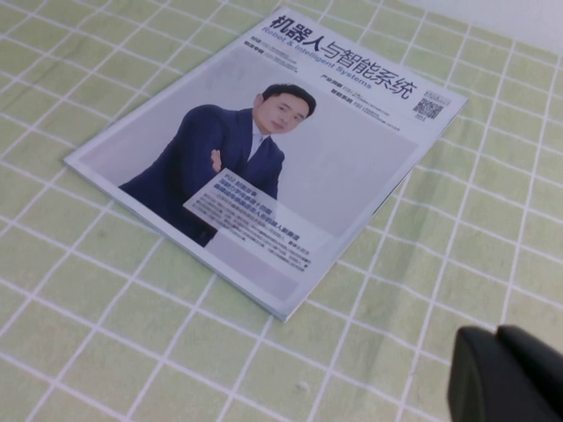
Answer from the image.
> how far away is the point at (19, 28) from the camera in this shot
49.8 cm, roughly.
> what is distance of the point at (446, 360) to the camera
I'd estimate 35.2 cm.
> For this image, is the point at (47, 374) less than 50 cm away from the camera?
yes
